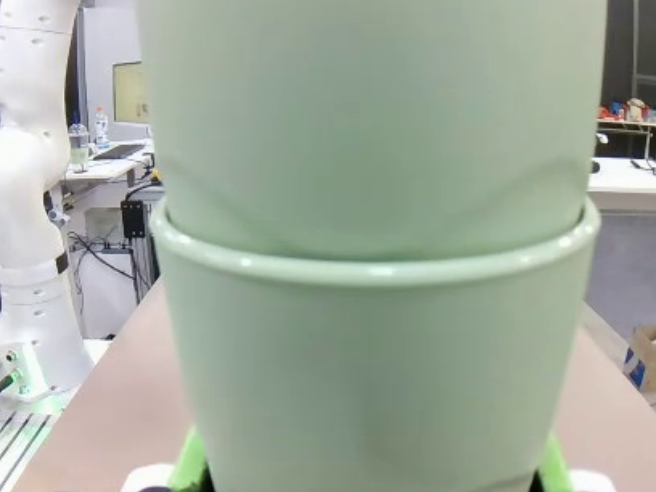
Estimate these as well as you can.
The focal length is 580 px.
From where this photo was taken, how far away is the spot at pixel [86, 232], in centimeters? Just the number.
253.0
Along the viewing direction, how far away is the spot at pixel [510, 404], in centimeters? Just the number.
8.1
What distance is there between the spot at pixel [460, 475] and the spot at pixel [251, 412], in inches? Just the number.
1.3
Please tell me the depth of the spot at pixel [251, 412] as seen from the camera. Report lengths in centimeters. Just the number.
8.2
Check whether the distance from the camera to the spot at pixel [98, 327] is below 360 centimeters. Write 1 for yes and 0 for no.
1
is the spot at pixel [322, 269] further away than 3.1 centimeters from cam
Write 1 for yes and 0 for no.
1
